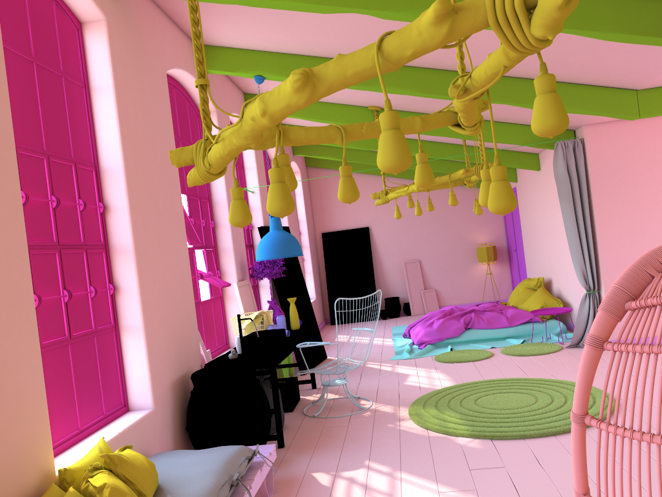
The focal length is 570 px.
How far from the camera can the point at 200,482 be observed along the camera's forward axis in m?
3.24

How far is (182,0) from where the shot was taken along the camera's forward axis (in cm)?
504

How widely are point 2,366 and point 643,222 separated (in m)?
7.34

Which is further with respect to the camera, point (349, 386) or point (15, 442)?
point (349, 386)

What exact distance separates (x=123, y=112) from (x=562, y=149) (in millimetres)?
5639

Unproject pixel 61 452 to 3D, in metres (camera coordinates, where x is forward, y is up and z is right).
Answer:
(3.38, -1.16, -1.59)

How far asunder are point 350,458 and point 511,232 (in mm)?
9362

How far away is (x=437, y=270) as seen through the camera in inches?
536

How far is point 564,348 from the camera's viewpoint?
786cm

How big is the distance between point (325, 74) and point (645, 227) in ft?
22.9

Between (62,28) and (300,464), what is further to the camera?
(300,464)

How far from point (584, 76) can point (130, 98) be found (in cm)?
420

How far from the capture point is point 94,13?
415 centimetres

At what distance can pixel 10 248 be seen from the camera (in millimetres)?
2839

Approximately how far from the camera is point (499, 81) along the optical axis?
5.90 meters

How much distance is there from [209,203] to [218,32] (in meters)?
1.93

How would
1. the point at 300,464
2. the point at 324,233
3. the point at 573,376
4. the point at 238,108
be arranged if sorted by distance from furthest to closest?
the point at 324,233, the point at 238,108, the point at 573,376, the point at 300,464

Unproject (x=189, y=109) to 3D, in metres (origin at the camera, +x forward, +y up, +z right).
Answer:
(6.46, 1.65, -1.60)

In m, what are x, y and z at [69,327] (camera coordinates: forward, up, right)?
(3.63, -0.46, -1.66)

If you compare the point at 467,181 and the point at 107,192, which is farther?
the point at 467,181

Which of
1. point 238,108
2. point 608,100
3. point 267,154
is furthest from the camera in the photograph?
point 267,154

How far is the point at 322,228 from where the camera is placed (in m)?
13.9

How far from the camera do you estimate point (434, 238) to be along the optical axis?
13620mm
